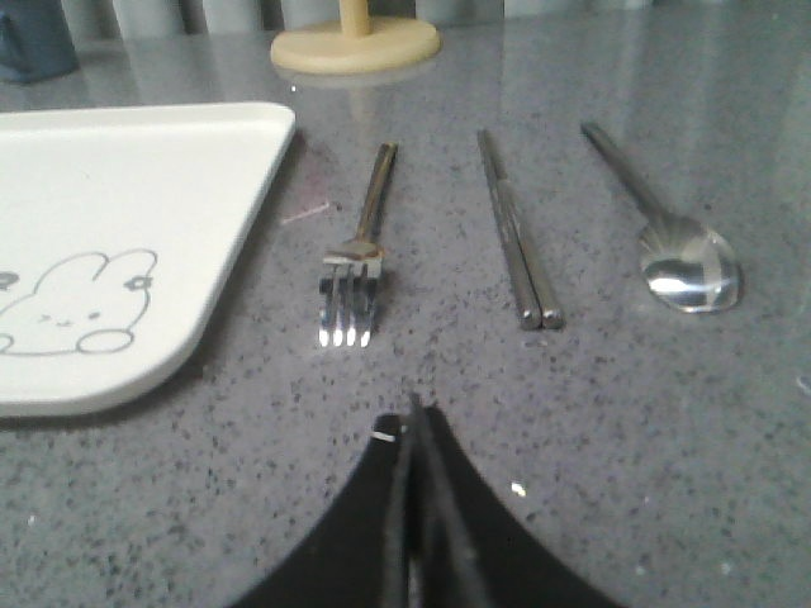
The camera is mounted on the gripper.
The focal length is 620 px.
gripper has to go right for the spoon? yes
In gripper-forward terms, how far away is the tray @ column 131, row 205 from the tips (cm)? Leave out the unit. 21.9
Compute the distance along the gripper's forward axis from the finger tips to the spoon. Measure in cm. Leave out the unit. 13.7
